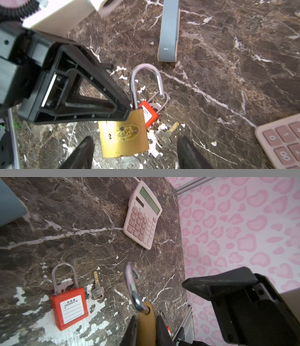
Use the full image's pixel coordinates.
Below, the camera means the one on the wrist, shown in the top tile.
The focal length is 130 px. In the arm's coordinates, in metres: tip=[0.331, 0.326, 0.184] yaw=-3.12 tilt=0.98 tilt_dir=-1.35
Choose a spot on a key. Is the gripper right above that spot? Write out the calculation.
Key: at (164, 138)
Going straight down, the gripper lands at: (145, 143)
Error right in the image ≈ 0.008 m
Error up in the image ≈ 0.006 m
Image right, in the arm's axes = (cos(yaw), sin(yaw)) = (cos(-3.12), sin(-3.12)) = (-1.000, -0.022)
Image up, in the arm's axes = (-sin(yaw), cos(yaw)) = (0.022, -1.000)
Move = error right × image right + error up × image up = 0.008 × (-1.000, -0.022) + 0.006 × (0.022, -1.000) = (-0.008, -0.006) m
Goal = tip + move = (0.331, 0.326) + (-0.008, -0.006) = (0.323, 0.320) m
Distance to move = √((-0.008)² + (-0.006)²) = 0.010 m
Lined up (within 0.02 m)? 0.010 < 0.02, so yes
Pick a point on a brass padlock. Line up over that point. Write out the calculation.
Brass padlock: at (123, 137)
Going straight down, the gripper lands at: (145, 143)
Error right in the image ≈ -0.020 m
Error up in the image ≈ 0.005 m
Image right, in the arm's axes = (cos(yaw), sin(yaw)) = (cos(-3.12), sin(-3.12)) = (-1.000, -0.022)
Image up, in the arm's axes = (-sin(yaw), cos(yaw)) = (0.022, -1.000)
Move = error right × image right + error up × image up = -0.020 × (-1.000, -0.022) + 0.005 × (0.022, -1.000) = (0.020, -0.005) m
Goal = tip + move = (0.331, 0.326) + (0.020, -0.005) = (0.351, 0.321) m
Distance to move = √(0.020² + (-0.005)²) = 0.021 m
Lined up before the move (within 0.02 m)? 0.021 ≥ 0.02, so no
